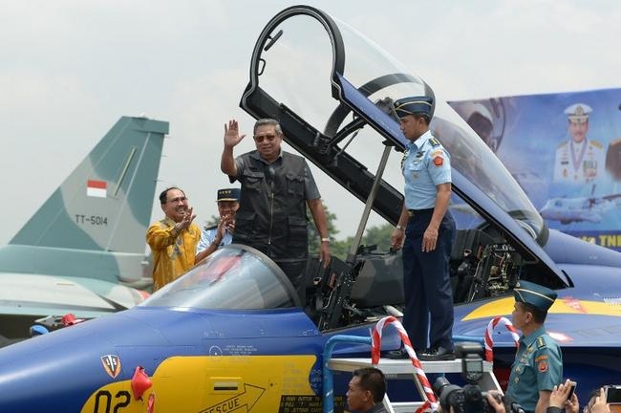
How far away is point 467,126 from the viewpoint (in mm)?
8141

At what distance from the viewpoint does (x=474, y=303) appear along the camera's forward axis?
7559 mm

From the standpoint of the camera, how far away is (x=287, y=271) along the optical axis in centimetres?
708

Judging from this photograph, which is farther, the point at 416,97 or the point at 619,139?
the point at 619,139

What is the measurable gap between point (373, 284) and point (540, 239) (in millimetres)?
1638

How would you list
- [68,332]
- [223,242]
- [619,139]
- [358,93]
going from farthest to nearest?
1. [619,139]
2. [223,242]
3. [358,93]
4. [68,332]

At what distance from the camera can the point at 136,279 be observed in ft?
73.0

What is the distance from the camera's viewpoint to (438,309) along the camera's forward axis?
6.43 meters

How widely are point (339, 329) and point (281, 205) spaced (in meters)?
1.01

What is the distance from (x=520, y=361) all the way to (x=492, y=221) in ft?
5.62

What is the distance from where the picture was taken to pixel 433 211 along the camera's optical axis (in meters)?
6.57

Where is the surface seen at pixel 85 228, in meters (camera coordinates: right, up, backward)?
(-4.97, -0.48, -22.20)

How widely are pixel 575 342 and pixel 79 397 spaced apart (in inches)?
130

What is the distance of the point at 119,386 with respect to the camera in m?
5.59

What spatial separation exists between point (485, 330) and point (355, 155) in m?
1.79

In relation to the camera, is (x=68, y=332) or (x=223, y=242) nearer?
(x=68, y=332)

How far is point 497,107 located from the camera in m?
29.5

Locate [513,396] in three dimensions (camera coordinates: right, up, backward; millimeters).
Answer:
(1151, -1075, -5695)

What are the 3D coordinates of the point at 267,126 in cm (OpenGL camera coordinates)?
(-31, 58, -727)

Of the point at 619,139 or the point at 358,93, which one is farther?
the point at 619,139

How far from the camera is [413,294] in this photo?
665 cm

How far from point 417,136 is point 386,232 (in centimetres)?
234

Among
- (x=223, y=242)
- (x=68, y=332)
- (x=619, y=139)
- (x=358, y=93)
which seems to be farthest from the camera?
(x=619, y=139)
